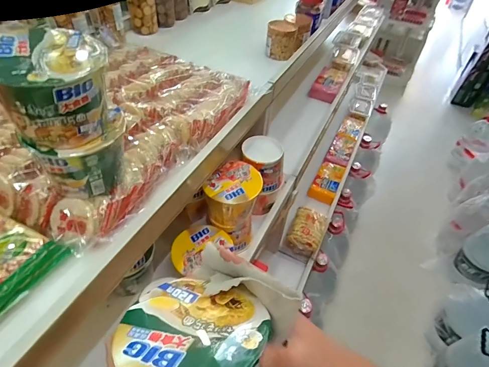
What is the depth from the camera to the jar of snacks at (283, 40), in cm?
107.4
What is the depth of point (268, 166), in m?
0.851
